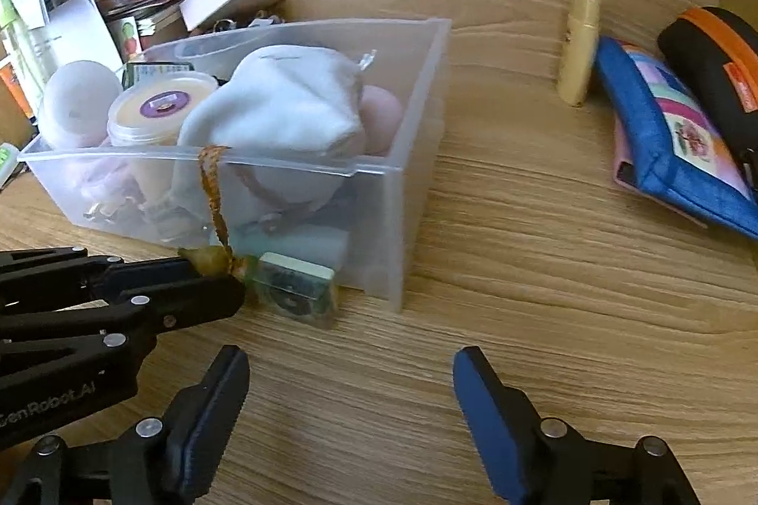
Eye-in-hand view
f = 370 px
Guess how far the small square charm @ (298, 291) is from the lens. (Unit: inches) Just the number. 5.9
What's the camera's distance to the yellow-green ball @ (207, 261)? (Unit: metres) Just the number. 0.154
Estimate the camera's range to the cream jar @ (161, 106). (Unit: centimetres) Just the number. 17.2
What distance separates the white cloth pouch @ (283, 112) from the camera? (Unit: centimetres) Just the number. 10.5
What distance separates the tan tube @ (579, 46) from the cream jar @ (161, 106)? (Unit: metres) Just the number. 0.299
